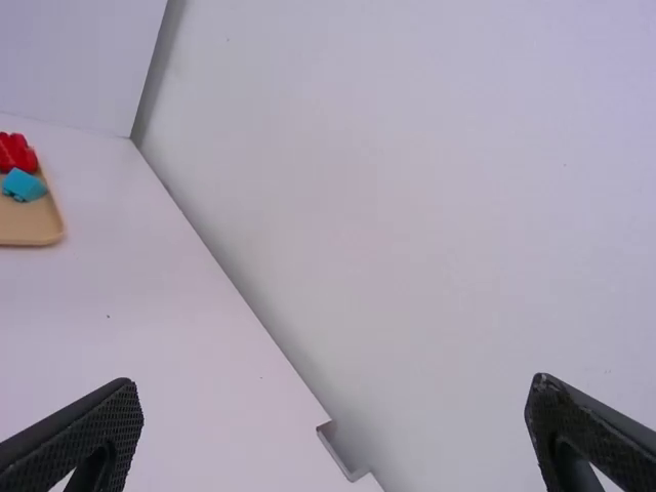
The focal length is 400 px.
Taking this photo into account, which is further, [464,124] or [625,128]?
[464,124]

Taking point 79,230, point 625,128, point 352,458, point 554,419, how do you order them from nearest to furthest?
point 554,419, point 625,128, point 352,458, point 79,230

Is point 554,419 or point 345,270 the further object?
point 345,270

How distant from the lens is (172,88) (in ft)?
2.530

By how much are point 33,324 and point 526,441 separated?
17.85 inches

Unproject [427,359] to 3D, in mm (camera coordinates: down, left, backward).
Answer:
(108, -98, -399)

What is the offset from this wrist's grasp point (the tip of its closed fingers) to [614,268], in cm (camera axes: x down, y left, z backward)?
(-2.2, -21.3, -20.4)

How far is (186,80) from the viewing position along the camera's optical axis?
2.423ft

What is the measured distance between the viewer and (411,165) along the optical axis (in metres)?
0.417

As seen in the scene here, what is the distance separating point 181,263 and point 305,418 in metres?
0.274

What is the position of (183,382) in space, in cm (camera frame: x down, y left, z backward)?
(13.1, 14.4, -39.8)

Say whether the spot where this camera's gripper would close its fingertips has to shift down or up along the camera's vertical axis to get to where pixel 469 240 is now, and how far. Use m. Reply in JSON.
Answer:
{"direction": "up", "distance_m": 0.045}

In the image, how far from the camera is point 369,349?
447 mm

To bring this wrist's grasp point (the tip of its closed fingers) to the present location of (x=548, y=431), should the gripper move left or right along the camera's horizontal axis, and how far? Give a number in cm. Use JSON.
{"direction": "right", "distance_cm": 4.6}

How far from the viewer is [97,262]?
1.579 feet

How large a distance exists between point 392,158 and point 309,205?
5.15 inches

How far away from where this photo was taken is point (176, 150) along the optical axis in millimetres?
751

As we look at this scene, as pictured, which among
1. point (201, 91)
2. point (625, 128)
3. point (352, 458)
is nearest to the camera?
point (625, 128)

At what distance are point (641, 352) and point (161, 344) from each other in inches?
16.78

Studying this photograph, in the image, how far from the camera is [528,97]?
1.122 feet

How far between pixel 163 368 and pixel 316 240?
22.5 centimetres

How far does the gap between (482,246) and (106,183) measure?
22.95 inches

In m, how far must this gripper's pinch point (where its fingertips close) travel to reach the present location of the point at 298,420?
0.365

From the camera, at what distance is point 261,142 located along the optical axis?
583mm

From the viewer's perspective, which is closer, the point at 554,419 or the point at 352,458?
the point at 554,419

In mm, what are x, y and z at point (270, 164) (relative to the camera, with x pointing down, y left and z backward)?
(-122, 84, -569)

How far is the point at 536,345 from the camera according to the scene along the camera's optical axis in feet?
1.093
